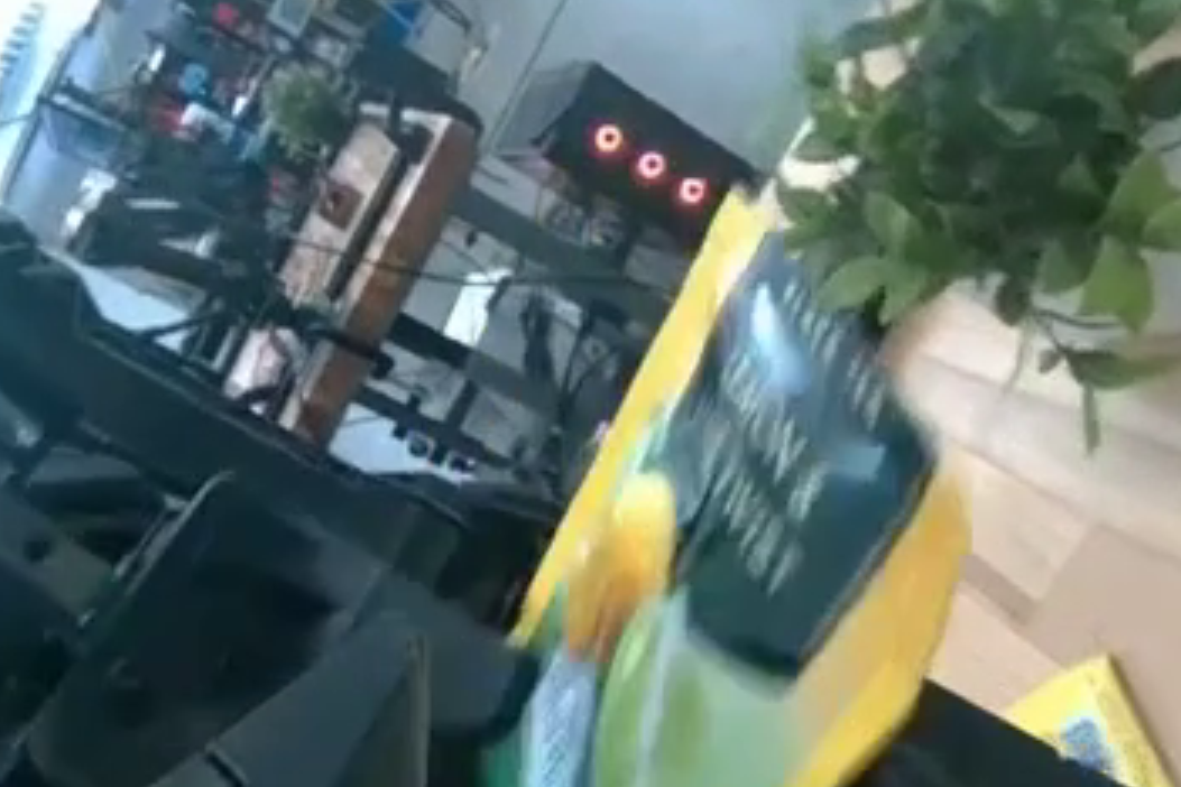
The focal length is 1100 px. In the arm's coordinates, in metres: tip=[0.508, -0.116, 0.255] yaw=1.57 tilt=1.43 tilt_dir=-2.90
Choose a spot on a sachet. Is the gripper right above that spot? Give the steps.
Sachet: pixel (735, 603)
Going straight down, the gripper lands at: (630, 674)
Offset right in the picture ≈ 0.017 m
Offset up in the picture ≈ -0.006 m, after correcting for the viewing angle (in raw pixels, the point is above the landing spot)
Picture right, in the arm's axes = (cos(yaw), sin(yaw)) = (cos(1.57), sin(1.57)) = (0.001, 1.000)
Picture up, in the arm's axes = (-sin(yaw), cos(yaw)) = (-1.000, 0.001)
Move = offset right × picture right + offset up × picture up = 0.017 × (0.001, 1.000) + (-0.006) × (-1.000, 0.001) = (0.006, 0.017) m
New position = tip + move = (0.508, -0.116) + (0.006, 0.017) = (0.514, -0.099) m
Distance to move = √(0.006² + 0.017²) = 0.018 m
Lined up (within 0.02 m)? 0.018 < 0.02, so yes
